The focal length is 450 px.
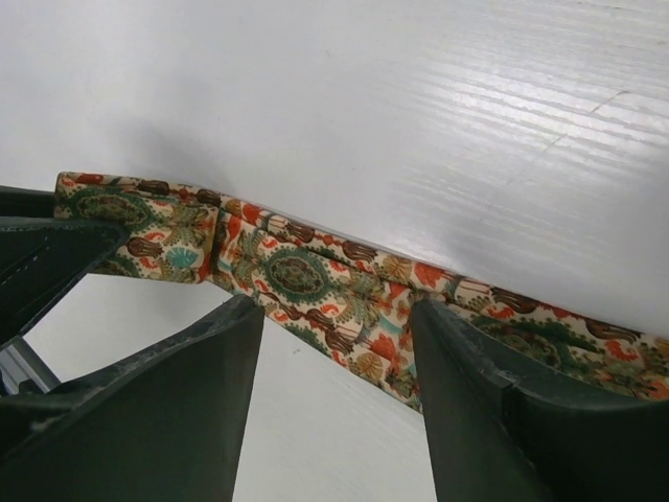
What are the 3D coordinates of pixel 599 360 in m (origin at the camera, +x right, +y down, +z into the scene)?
(0.093, 0.038, 0.155)

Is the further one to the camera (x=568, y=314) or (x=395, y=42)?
(x=395, y=42)

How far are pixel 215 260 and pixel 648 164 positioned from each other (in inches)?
8.47

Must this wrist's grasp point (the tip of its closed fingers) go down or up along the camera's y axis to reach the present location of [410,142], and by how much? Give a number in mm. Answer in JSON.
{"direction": "up", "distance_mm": 65}

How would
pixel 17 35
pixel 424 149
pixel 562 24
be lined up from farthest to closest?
pixel 17 35
pixel 424 149
pixel 562 24

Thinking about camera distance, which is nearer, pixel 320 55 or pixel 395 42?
pixel 395 42

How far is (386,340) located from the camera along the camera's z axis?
0.677 feet

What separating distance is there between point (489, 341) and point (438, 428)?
0.095ft

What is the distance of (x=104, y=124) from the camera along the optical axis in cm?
34.2

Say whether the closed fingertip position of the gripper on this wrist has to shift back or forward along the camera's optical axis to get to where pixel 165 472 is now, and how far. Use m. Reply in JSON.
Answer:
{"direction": "back", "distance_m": 0.078}

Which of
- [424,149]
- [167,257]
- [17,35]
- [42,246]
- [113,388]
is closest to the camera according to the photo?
[113,388]

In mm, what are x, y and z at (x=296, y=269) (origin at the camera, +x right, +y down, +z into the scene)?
(-20, 9, 234)

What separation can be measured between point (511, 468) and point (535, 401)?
0.01m

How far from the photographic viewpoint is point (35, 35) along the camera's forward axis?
15.32 inches

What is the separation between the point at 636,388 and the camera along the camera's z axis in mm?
148

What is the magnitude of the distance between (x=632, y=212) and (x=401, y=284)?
0.302 ft

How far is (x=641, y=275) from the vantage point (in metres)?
0.15

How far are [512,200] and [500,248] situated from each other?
0.065 ft

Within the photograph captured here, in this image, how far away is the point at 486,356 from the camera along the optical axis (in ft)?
0.30

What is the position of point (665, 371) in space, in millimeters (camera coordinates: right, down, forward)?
(108, 40, 144)

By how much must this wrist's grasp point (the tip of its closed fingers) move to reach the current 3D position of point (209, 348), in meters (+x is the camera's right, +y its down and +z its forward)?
(-0.027, 0.003, -0.054)

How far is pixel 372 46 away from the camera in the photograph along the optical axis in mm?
201

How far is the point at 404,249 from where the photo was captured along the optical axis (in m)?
0.20

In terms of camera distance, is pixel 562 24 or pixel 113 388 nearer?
pixel 113 388

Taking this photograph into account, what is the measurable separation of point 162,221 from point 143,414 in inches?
7.80

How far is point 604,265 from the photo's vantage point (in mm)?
158

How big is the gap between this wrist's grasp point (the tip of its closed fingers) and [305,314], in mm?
86
